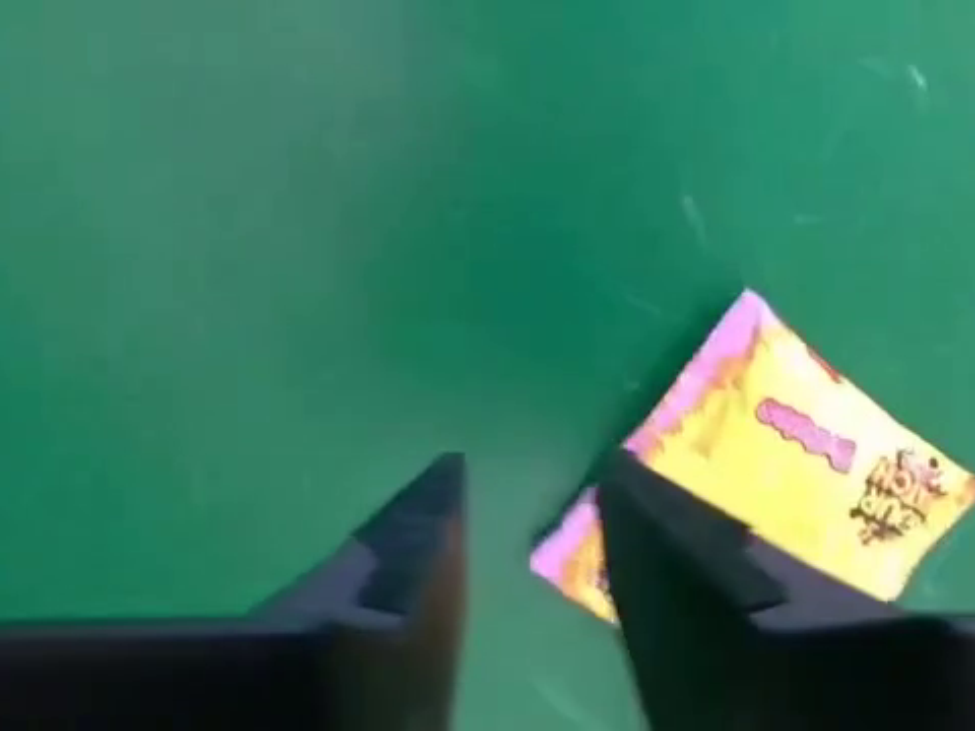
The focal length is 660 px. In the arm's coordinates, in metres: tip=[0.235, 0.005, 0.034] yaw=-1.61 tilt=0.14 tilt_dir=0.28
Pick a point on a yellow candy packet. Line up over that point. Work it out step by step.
Yellow candy packet: at (789, 466)
Going straight down, the gripper lands at: (531, 409)
Offset right in the image ≈ 0.059 m
Offset up in the image ≈ -0.012 m
Image right, in the arm's axes = (cos(yaw), sin(yaw)) = (cos(-1.61), sin(-1.61)) = (-0.039, -0.999)
Image up, in the arm's axes = (-sin(yaw), cos(yaw)) = (0.999, -0.039)
Move = offset right × image right + offset up × image up = 0.059 × (-0.039, -0.999) + (-0.012) × (0.999, -0.039) = (-0.014, -0.058) m
Target = tip + move = (0.235, 0.005) + (-0.014, -0.058) = (0.221, -0.053) m
Length of the move = √((-0.014)² + (-0.058)²) = 0.060 m
Lined up before moving (within 0.02 m)? 0.060 ≥ 0.02, so no
